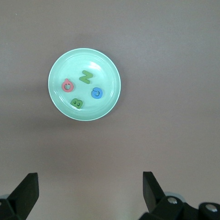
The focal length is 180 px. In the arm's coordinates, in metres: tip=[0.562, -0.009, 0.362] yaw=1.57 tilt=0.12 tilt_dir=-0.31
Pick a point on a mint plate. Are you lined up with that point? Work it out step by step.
Mint plate: at (84, 84)
Going straight down, the gripper lands at: (101, 102)
Gap right in the image ~ -0.050 m
Gap up in the image ~ 0.053 m
Image right, in the arm's axes = (cos(yaw), sin(yaw)) = (cos(1.57), sin(1.57)) = (0.001, 1.000)
Image up, in the arm's axes = (-sin(yaw), cos(yaw)) = (-1.000, 0.001)
Move = gap right * image right + gap up * image up = -0.050 * (0.001, 1.000) + 0.053 * (-1.000, 0.001) = (-0.053, -0.050) m
New position = tip + move = (0.562, -0.009) + (-0.053, -0.050) = (0.509, -0.059) m
Distance to move = sqrt((-0.053)**2 + (-0.050)**2) = 0.073 m
Lined up (within 0.02 m)? 0.073 >= 0.02, so no
